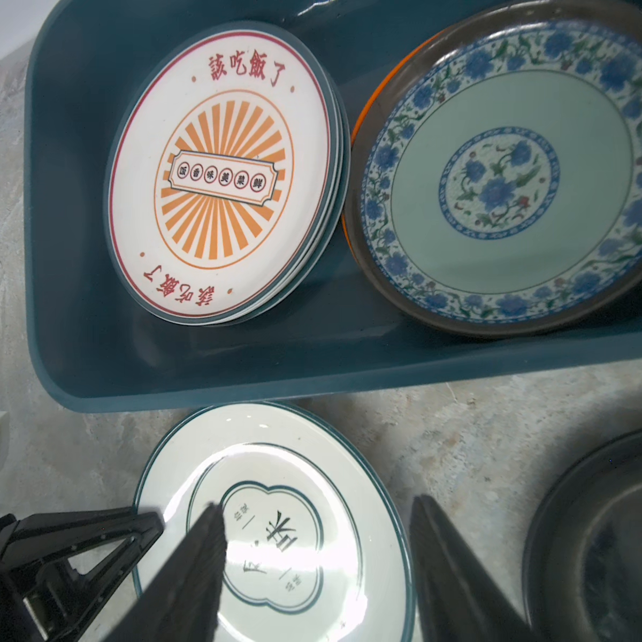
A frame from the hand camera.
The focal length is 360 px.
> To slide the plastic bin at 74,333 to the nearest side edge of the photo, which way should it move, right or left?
Left
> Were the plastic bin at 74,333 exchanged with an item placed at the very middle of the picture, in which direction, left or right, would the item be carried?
Left
